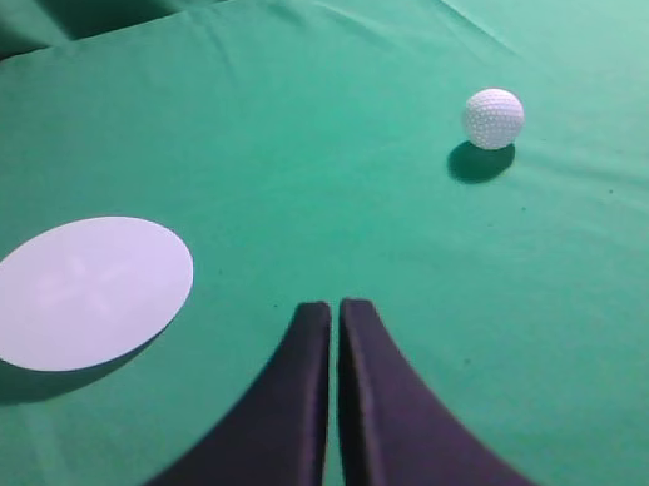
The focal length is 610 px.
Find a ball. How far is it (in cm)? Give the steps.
Position in the image: (494, 112)
Endpoints: (464, 119), (524, 119)
Size in the image = 524 − 464 = 60 px
True size ≈ 3.8 cm
Distance = focal length × true size ÷ size in the image = 610 × 3.8 ÷ 60 = 38.6 cm
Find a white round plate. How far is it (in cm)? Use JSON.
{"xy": [93, 287], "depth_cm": 35.7}
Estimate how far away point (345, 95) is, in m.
0.503
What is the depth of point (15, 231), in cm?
42.1
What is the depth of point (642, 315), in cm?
30.0
